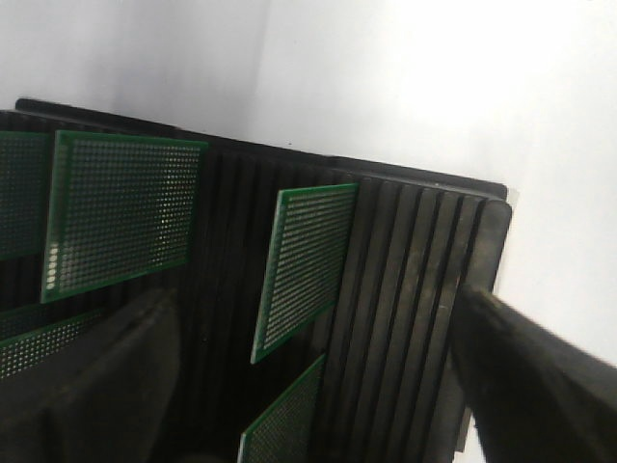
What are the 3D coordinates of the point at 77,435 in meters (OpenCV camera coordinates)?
(-0.035, 0.034, 0.071)

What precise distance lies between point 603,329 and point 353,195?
5.99 inches

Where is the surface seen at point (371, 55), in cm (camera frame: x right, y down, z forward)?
(3.3, -8.2, 25.2)

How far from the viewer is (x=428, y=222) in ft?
0.722

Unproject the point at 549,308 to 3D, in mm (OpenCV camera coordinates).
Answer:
(126, 52, 250)

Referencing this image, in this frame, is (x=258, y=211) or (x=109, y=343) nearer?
(x=109, y=343)

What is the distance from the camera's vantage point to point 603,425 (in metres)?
0.064

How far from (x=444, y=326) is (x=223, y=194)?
123 millimetres

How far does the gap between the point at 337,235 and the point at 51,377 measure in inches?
5.93

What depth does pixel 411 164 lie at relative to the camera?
0.252m

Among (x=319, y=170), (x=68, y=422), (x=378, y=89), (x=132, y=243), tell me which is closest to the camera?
(x=68, y=422)

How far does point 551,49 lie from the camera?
24.5 centimetres

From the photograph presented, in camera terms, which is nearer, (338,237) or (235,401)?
(338,237)

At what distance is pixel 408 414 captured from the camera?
232 millimetres

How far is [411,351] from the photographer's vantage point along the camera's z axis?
22.7 cm

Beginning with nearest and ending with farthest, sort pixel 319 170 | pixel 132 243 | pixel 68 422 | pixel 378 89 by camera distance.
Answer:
pixel 68 422, pixel 132 243, pixel 319 170, pixel 378 89

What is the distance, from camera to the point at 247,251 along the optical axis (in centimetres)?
23.0

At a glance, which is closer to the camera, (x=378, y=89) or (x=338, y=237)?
(x=338, y=237)

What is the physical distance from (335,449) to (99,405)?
189 mm

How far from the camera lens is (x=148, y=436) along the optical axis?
96 millimetres

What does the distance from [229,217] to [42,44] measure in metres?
0.150

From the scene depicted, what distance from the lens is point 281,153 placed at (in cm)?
24.1

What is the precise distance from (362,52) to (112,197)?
14.8 cm
